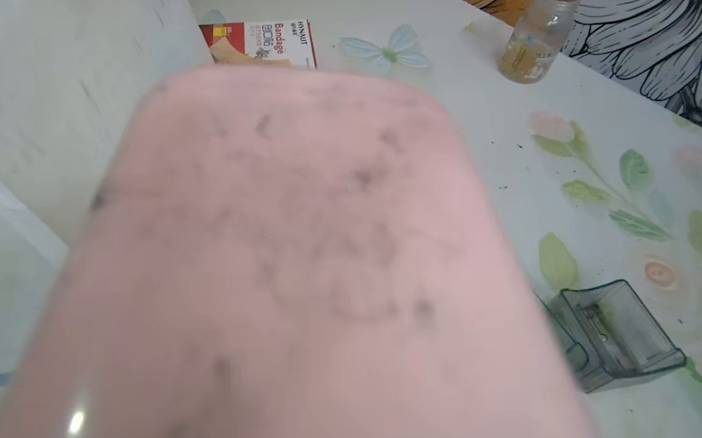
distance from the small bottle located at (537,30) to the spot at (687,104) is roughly 22.4 cm
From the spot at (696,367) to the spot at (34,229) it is 43.7 cm.
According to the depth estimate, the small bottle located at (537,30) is 46.4 cm from the camera.
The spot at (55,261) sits 14.1 cm from the camera.
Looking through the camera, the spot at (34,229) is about 12.8 cm away.
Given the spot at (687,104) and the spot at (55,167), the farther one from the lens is the spot at (687,104).
